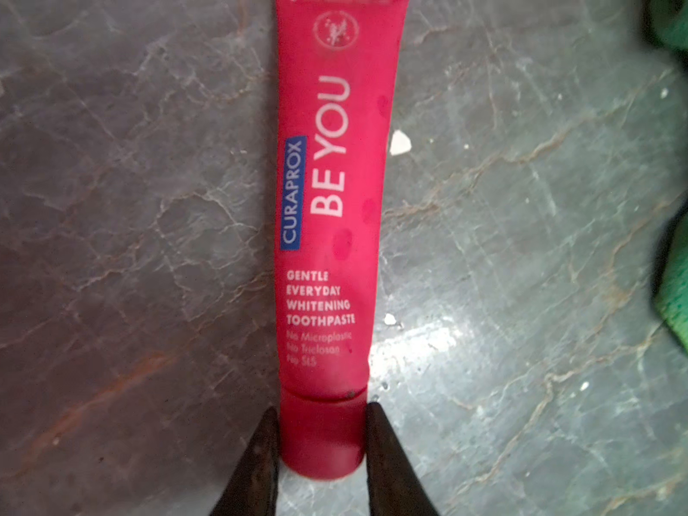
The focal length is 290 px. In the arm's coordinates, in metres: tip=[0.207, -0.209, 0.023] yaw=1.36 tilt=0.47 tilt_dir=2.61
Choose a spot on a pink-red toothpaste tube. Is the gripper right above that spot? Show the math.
Pink-red toothpaste tube: pixel (339, 40)
Where the gripper would land: (322, 419)
Offset right in the image: about 0.006 m
Offset up in the image: about 0.112 m
Image right, in the arm's axes = (cos(yaw), sin(yaw)) = (cos(1.36), sin(1.36)) = (0.209, 0.978)
Image up, in the arm's axes = (-sin(yaw), cos(yaw)) = (-0.978, 0.209)
Move = offset right * image right + offset up * image up = 0.006 * (0.209, 0.978) + 0.112 * (-0.978, 0.209) = (-0.108, 0.029) m
Goal = tip + move = (0.207, -0.209) + (-0.108, 0.029) = (0.099, -0.180) m
Distance to move = sqrt((-0.108)^2 + 0.029^2) = 0.112 m
Lined up (within 0.02 m)? 0.112 >= 0.02, so no
